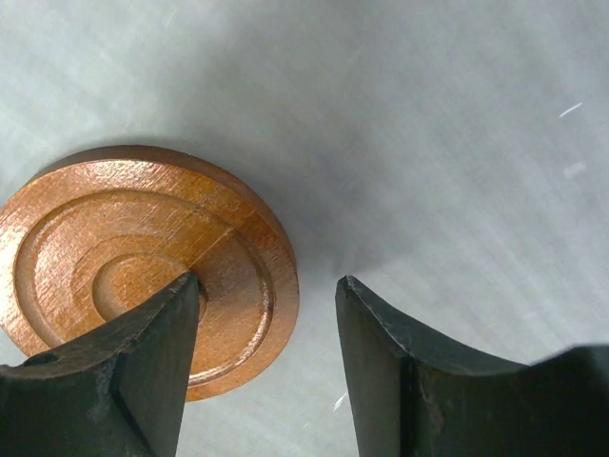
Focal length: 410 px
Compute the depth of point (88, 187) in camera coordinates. 12.1 cm.
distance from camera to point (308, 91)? 12.1 cm.
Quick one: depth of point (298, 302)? 15.1 cm.
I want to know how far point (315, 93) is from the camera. 12.1 cm.
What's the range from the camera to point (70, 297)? 13.8 cm.
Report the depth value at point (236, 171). 13.1 cm.
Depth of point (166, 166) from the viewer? 12.0 cm.
